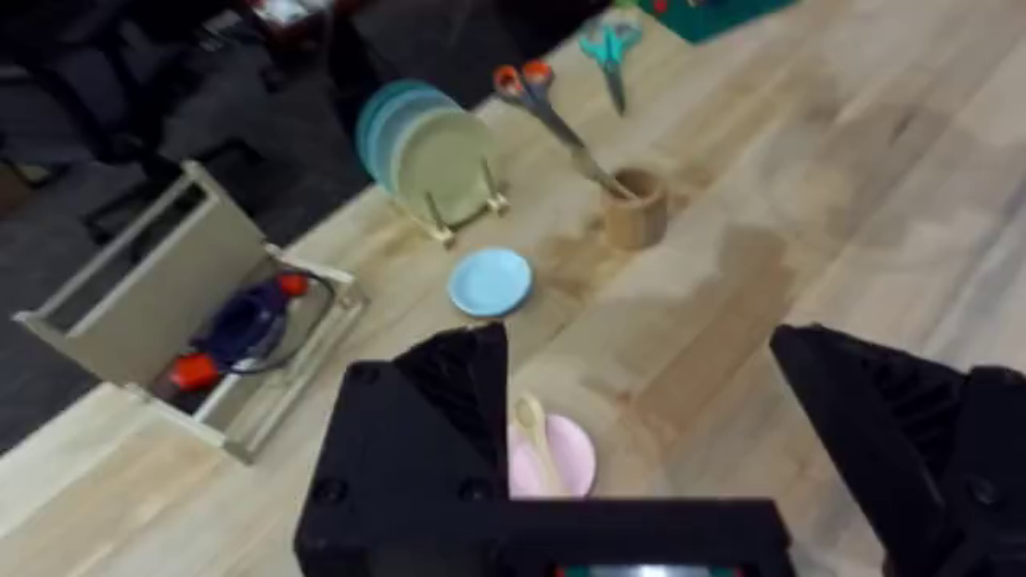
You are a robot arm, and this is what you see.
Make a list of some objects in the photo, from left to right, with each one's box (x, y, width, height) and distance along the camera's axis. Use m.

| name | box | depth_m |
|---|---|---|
| black office chair | [0, 0, 261, 244] | 1.674 |
| light blue plate | [356, 79, 77, 88] | 0.581 |
| light blue plate | [361, 88, 73, 93] | 0.569 |
| light blue plate | [367, 90, 93, 102] | 0.574 |
| green plate | [391, 109, 108, 117] | 0.567 |
| light blue plate | [447, 248, 85, 69] | 0.561 |
| orange-handled scissors | [494, 61, 91, 88] | 0.730 |
| pink plate | [508, 414, 88, 84] | 0.435 |
| wooden spoon | [513, 393, 55, 104] | 0.453 |
| teal scissors | [580, 22, 61, 93] | 0.756 |
| wooden cup | [601, 167, 68, 83] | 0.528 |

